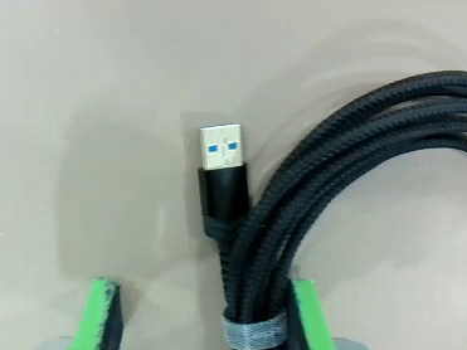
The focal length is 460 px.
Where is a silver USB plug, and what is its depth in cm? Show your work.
Location: (222, 151)
Edge pixels: (219, 126), (223, 167)
Apparent size = √((223 - 219)² + (167 - 126)²) = 41 px
True size ≈ 1.2 cm
Depth = focal length × true size / apparent size = 460 × 1.2 / 41 = 13.5 cm
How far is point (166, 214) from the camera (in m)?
0.142
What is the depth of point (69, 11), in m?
0.119
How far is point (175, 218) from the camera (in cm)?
14.2
